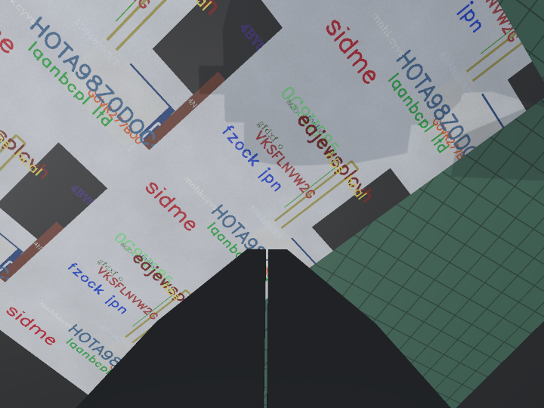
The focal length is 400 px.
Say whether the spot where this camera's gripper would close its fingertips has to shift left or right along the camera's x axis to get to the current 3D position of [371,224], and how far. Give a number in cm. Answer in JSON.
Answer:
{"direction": "right", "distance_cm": 5.2}

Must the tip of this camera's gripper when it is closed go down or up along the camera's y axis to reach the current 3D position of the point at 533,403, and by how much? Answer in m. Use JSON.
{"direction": "down", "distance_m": 0.104}

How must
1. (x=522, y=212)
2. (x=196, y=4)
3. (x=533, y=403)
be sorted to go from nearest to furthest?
(x=196, y=4) < (x=522, y=212) < (x=533, y=403)

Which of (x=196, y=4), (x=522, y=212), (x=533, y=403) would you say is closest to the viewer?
(x=196, y=4)

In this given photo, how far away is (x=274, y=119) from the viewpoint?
18.6 cm

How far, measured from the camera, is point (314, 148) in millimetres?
191

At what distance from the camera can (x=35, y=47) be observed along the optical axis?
0.174 meters

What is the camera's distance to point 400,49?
175mm

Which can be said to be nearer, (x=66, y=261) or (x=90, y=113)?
(x=90, y=113)

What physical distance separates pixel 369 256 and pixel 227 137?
9.7 cm

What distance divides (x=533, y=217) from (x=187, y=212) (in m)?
0.175

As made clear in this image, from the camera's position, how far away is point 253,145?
0.190 metres

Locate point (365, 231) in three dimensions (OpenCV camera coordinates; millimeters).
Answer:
(48, 14, 208)

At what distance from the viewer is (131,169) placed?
19.4 centimetres

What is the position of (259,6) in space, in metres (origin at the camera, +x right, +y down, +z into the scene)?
(-0.005, -0.083, 0.169)

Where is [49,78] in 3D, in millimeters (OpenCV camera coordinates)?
(-98, -55, 178)

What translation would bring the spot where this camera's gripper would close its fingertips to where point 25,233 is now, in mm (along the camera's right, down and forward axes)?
(-124, -6, 82)

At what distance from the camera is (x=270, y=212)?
0.666 feet

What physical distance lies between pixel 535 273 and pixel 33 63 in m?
0.269

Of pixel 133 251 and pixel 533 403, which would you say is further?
pixel 533 403

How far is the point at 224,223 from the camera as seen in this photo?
205 millimetres

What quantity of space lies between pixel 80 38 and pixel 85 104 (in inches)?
1.09

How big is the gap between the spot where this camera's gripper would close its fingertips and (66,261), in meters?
0.139

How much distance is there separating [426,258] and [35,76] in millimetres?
208

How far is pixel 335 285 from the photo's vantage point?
0.719 feet

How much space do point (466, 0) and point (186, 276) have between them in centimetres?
18.4

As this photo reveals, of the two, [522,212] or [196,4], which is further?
[522,212]
